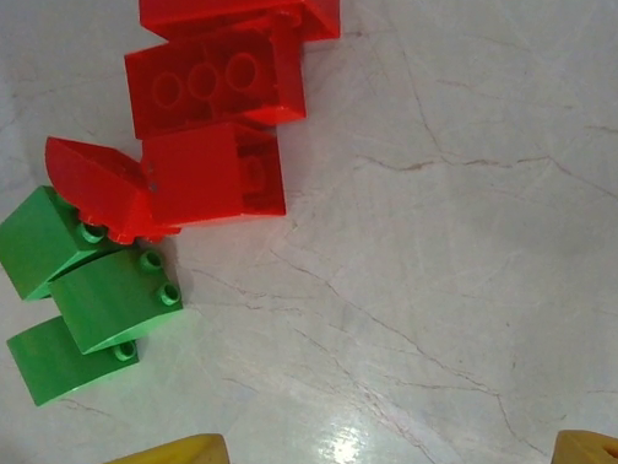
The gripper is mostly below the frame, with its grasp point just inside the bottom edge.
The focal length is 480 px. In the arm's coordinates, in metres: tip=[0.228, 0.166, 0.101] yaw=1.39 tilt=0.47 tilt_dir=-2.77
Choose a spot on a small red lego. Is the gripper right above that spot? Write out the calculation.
Small red lego: at (236, 73)
Spot straight below the gripper: (450, 355)
Offset right in the picture ~ -0.073 m
Offset up in the picture ~ 0.103 m
Picture right, in the arm's axes = (cos(yaw), sin(yaw)) = (cos(1.39), sin(1.39)) = (0.180, 0.984)
Picture up, in the arm's axes = (-sin(yaw), cos(yaw)) = (-0.984, 0.180)
Move = offset right * picture right + offset up * picture up = -0.073 * (0.180, 0.984) + 0.103 * (-0.984, 0.180) = (-0.114, -0.053) m
Target = tip + move = (0.228, 0.166) + (-0.114, -0.053) = (0.114, 0.113) m
Distance to move = sqrt((-0.114)**2 + (-0.053)**2) = 0.126 m
Lined up (within 0.02 m)? 0.126 >= 0.02, so no
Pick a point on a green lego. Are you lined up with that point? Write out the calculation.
Green lego: at (53, 367)
Spot straight below the gripper: (450, 355)
Offset right in the picture ~ -0.163 m
Offset up in the picture ~ -0.008 m
Picture right, in the arm's axes = (cos(yaw), sin(yaw)) = (cos(1.39), sin(1.39)) = (0.180, 0.984)
Picture up, in the arm's axes = (-sin(yaw), cos(yaw)) = (-0.984, 0.180)
Move = offset right * picture right + offset up * picture up = -0.163 * (0.180, 0.984) + (-0.008) * (-0.984, 0.180) = (-0.021, -0.162) m
Target = tip + move = (0.228, 0.166) + (-0.021, -0.162) = (0.207, 0.004) m
Distance to move = sqrt((-0.021)**2 + (-0.162)**2) = 0.163 m
Lined up (within 0.02 m)? 0.163 >= 0.02, so no
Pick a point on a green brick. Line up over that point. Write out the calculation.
Green brick: at (42, 239)
Spot straight below the gripper: (450, 355)
Offset right in the picture ~ -0.158 m
Offset up in the picture ~ 0.044 m
Picture right, in the arm's axes = (cos(yaw), sin(yaw)) = (cos(1.39), sin(1.39)) = (0.180, 0.984)
Picture up, in the arm's axes = (-sin(yaw), cos(yaw)) = (-0.984, 0.180)
Move = offset right * picture right + offset up * picture up = -0.158 * (0.180, 0.984) + 0.044 * (-0.984, 0.180) = (-0.072, -0.148) m
Target = tip + move = (0.228, 0.166) + (-0.072, -0.148) = (0.156, 0.018) m
Distance to move = sqrt((-0.072)**2 + (-0.148)**2) = 0.165 m
Lined up before the move (within 0.02 m)? 0.165 >= 0.02, so no
